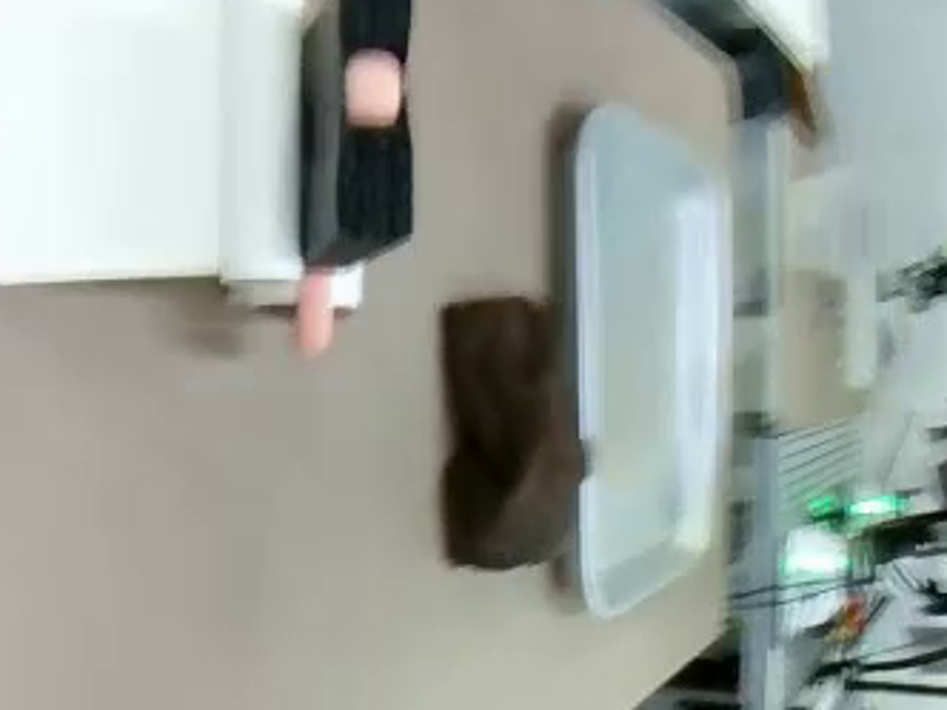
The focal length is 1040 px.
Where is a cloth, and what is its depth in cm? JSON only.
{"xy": [509, 434], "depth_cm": 58.0}
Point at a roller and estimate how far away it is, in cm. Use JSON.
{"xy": [355, 109], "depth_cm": 26.4}
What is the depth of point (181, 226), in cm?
32.5
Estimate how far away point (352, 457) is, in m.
0.510
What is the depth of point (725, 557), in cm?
108.1
